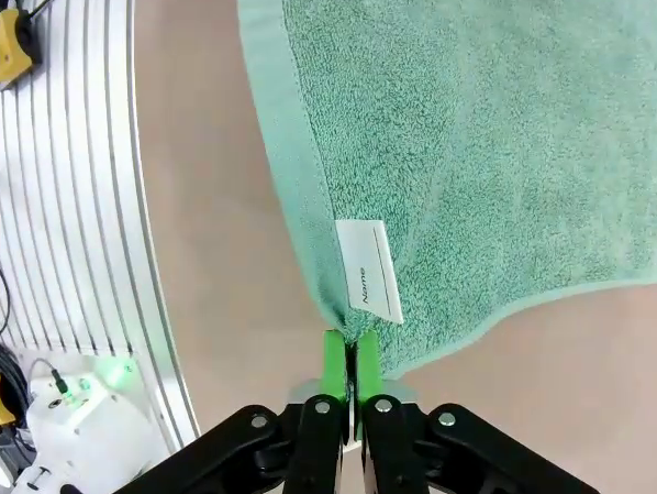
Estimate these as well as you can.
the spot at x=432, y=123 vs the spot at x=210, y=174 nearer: spot at x=432, y=123
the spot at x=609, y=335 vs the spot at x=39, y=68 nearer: spot at x=609, y=335
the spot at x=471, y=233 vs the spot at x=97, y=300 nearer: spot at x=471, y=233
